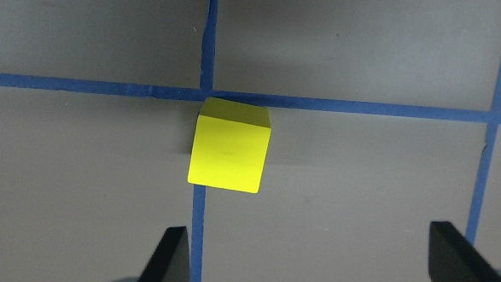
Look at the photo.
how should u move the fingers to reach the block at 228,156 (side, height, depth)
In mm, please.
Answer: Head 44 mm left, 3 mm up and 102 mm forward.
